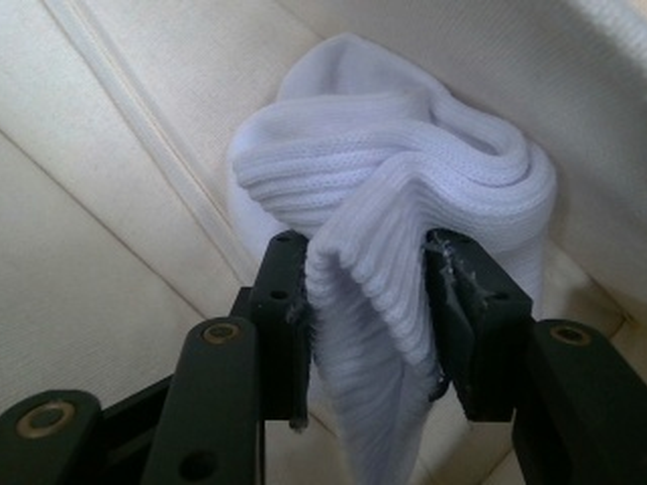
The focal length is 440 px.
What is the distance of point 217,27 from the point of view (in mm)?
149

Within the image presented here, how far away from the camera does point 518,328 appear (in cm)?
7.4

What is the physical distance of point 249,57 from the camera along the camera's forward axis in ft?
0.487

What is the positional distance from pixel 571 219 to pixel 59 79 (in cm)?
16.6

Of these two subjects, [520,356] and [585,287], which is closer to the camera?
[520,356]

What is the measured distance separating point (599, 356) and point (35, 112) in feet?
0.594

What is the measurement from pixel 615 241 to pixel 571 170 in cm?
2.5

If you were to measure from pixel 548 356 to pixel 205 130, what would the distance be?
0.127m

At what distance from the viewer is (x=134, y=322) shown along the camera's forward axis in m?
0.157

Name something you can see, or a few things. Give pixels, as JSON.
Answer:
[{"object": "rolled white ribbed sock", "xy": [387, 172]}]

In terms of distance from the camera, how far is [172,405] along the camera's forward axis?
0.183 feet

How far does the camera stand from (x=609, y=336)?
0.143 metres

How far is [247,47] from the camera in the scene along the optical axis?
14.8 centimetres

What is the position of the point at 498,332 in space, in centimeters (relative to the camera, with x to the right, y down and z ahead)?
(3.0, 1.5, 7.4)

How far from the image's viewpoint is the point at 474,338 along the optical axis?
2.99 inches

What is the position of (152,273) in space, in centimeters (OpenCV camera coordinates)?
(-6.0, 1.1, 15.6)

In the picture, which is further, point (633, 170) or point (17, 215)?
point (17, 215)

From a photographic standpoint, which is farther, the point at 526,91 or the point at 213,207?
the point at 213,207
